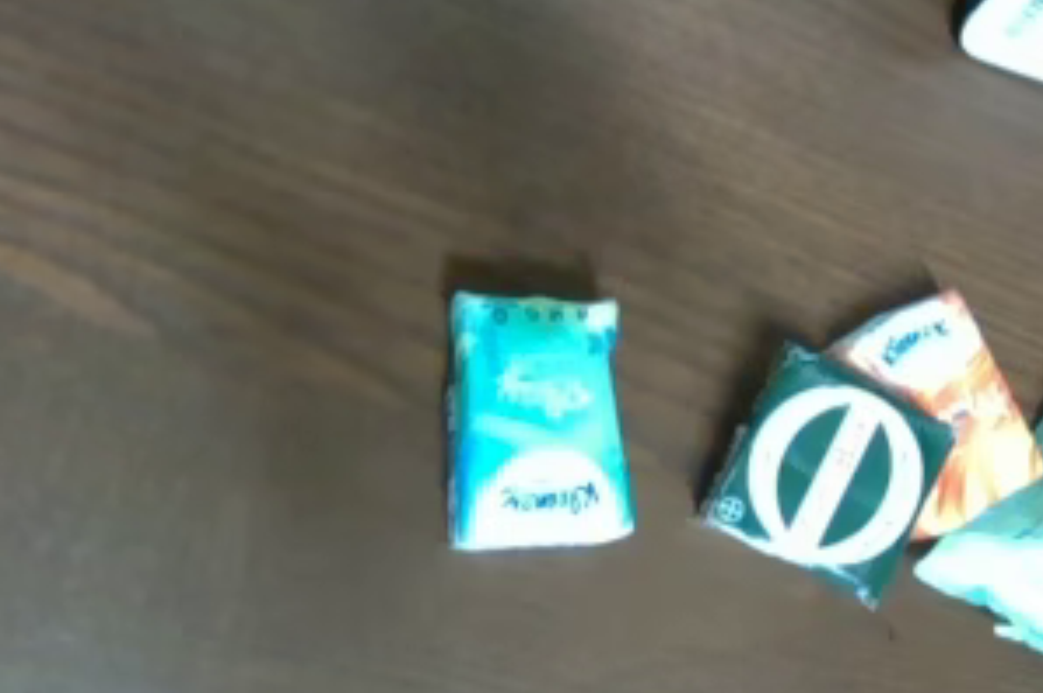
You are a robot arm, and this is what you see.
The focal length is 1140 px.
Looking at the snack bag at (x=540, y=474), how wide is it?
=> 0.049 m.
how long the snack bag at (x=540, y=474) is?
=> 0.072 m.
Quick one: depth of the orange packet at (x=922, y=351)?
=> 0.389 m.
